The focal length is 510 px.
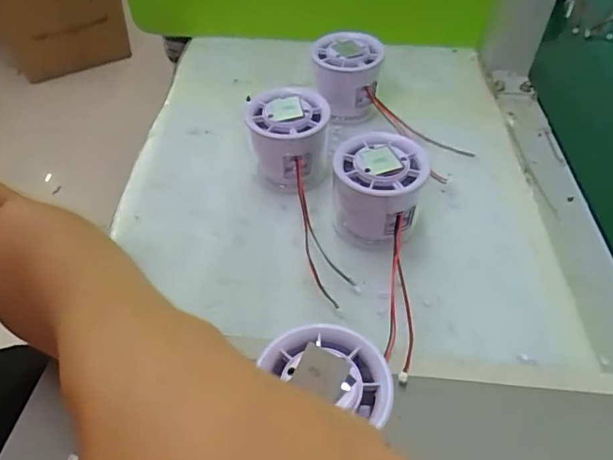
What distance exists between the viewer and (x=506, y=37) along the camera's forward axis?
1.605 feet

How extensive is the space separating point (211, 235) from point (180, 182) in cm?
6.0

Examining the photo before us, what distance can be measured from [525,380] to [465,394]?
0.033 meters

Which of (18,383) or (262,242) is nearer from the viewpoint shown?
(262,242)

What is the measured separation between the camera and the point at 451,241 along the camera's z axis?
1.115 ft

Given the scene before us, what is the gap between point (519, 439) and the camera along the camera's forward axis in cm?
24.3

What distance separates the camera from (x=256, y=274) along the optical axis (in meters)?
0.327

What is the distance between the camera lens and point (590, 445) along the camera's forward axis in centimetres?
24.2

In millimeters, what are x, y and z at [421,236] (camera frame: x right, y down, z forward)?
(77, 4, 344)

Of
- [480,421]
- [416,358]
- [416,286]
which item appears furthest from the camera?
[416,286]

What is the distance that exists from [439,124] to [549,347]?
0.678 feet

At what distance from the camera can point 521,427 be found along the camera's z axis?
248mm

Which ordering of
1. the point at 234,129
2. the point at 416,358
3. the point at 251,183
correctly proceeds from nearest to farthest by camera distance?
the point at 416,358
the point at 251,183
the point at 234,129

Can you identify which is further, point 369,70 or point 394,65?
point 394,65

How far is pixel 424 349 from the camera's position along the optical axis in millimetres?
283

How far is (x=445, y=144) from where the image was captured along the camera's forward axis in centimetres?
39.9

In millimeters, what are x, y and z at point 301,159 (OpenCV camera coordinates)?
(-4, -47, 344)

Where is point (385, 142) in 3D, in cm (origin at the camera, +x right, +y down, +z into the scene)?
(5.0, -5.5, 32.1)

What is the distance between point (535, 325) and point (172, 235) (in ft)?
0.770

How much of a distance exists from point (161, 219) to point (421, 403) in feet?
0.693

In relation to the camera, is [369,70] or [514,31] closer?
[369,70]

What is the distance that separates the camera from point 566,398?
25.9cm

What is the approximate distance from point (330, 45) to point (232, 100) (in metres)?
0.104
